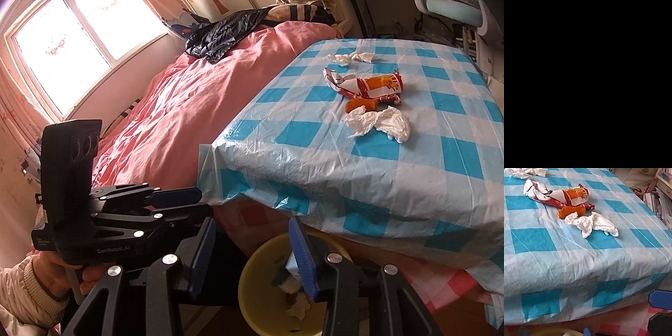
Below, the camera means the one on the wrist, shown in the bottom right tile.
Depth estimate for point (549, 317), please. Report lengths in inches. The camera is 9.6 inches from point (549, 317).
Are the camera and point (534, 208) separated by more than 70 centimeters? Nope
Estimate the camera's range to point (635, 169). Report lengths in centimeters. Looks like 101.9 centimeters.
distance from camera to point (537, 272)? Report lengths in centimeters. It's roughly 20.4 centimeters from the lens.
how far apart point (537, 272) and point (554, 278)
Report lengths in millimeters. Roughly 23 millimeters.
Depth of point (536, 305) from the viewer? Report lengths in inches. 9.3 inches.
